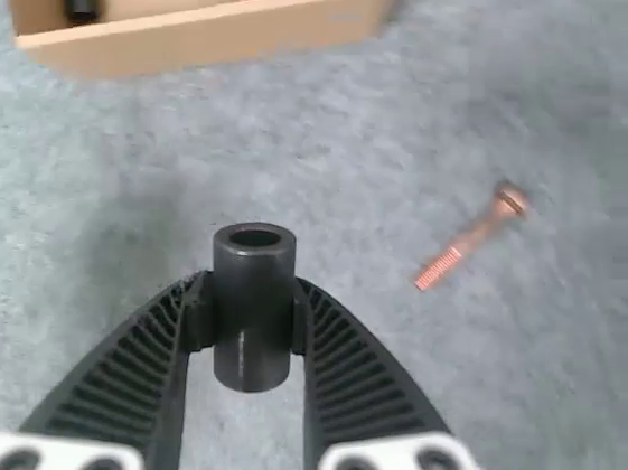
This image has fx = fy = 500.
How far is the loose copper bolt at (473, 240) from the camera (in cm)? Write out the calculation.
Real size ≈ 7.4 cm
Edges: (428, 289), (521, 189)
Apparent size = √((521 - 428)² + (289 - 189)²) = 137 px
Depth = focal length × real size / apparent size = 500 × 7.4 / 137 = 27.0 cm
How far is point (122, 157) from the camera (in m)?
0.32
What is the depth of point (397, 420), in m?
0.08
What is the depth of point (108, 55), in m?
0.28
